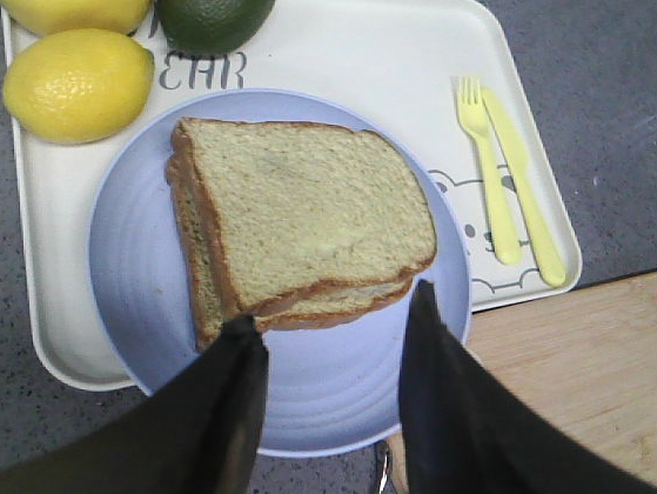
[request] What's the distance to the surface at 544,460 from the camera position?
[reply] Approx. 7 cm.
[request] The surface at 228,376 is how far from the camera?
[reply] Approx. 9 cm.
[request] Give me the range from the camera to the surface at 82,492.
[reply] Approx. 6 cm.
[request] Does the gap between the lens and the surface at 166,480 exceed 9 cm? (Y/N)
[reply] N.
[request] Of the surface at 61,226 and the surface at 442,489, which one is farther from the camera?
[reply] The surface at 61,226.
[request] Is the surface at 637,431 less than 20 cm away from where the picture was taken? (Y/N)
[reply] N.
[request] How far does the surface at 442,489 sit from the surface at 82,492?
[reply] Approx. 5 cm.
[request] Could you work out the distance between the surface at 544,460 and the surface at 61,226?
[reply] Approx. 31 cm.
